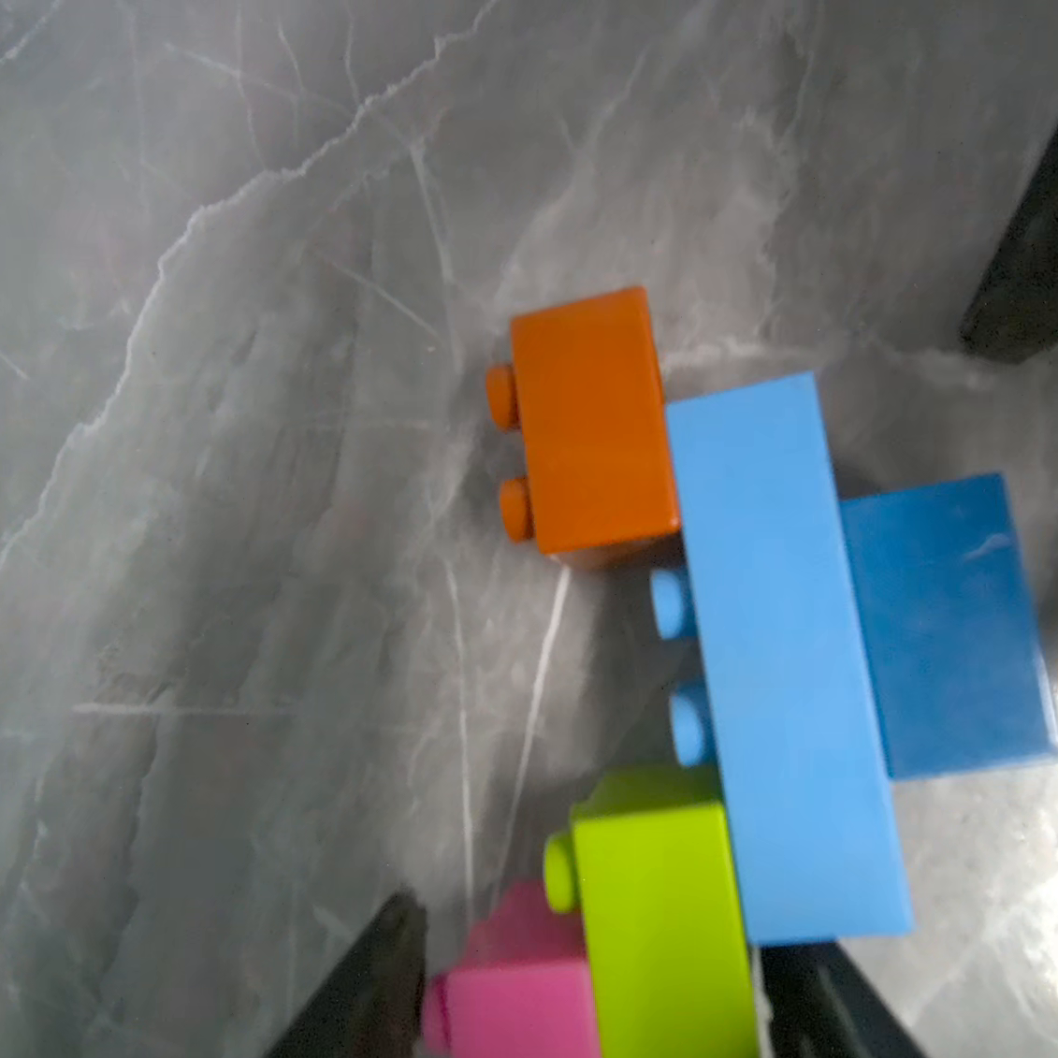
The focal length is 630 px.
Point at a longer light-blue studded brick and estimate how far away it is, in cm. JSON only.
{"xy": [849, 886], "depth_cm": 6.9}
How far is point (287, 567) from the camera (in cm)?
12.5
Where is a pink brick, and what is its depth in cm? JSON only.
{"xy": [506, 1011], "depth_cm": 7.6}
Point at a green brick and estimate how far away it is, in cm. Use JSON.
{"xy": [644, 859], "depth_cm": 7.3}
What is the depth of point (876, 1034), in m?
0.069
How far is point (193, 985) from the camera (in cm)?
12.1
